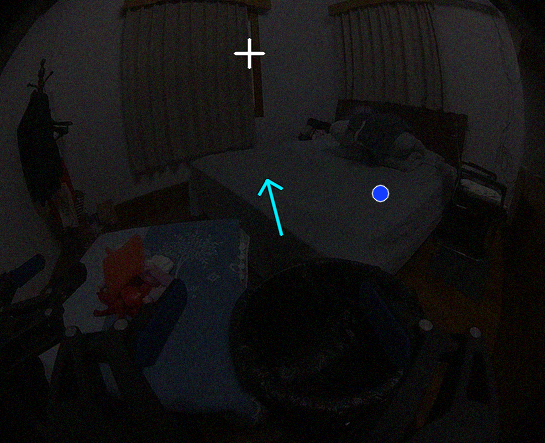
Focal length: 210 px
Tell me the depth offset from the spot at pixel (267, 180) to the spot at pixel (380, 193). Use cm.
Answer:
-21.4 centimeters
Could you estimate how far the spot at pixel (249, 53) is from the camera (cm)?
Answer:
190.7 centimeters
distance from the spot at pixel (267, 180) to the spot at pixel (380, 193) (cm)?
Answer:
60.2 centimeters
